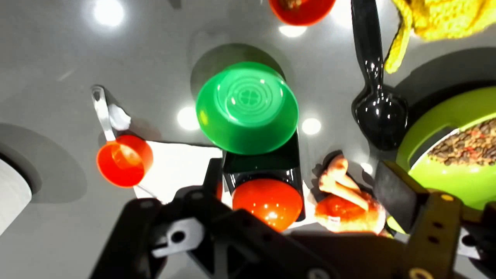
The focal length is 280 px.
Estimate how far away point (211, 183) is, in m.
0.13
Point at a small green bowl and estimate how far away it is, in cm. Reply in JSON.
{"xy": [247, 105], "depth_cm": 36.5}
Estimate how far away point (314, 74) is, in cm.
33.6
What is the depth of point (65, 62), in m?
0.35
